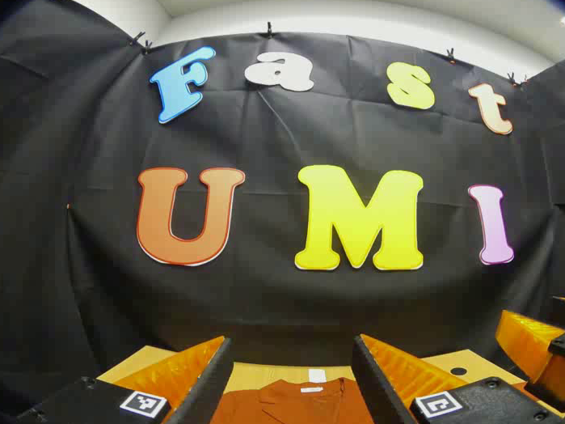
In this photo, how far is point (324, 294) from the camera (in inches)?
24.58

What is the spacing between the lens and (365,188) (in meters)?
0.669

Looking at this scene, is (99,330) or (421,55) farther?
(421,55)

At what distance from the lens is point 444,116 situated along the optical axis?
27.55 inches

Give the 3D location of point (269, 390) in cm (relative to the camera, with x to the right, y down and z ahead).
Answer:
(-4.0, 48.5, 48.6)

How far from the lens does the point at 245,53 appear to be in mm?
760

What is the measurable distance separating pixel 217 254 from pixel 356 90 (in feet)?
2.291

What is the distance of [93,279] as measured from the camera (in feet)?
2.107

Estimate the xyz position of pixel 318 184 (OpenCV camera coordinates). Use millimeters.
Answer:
(94, -84, 669)

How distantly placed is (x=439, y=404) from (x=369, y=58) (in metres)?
1.026

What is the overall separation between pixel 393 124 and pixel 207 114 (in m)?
0.563

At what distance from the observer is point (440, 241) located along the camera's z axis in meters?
0.635

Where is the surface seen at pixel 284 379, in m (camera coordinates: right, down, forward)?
(-0.004, 0.505, 0.555)

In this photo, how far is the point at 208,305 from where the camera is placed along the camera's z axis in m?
0.633

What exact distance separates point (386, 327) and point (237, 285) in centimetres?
43.6

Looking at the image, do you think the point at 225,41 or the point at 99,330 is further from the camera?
the point at 225,41

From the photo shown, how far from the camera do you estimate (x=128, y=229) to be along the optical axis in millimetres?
659

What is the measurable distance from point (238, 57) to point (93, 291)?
3.321 feet

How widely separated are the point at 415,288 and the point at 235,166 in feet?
2.045

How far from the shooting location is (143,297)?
25.32 inches
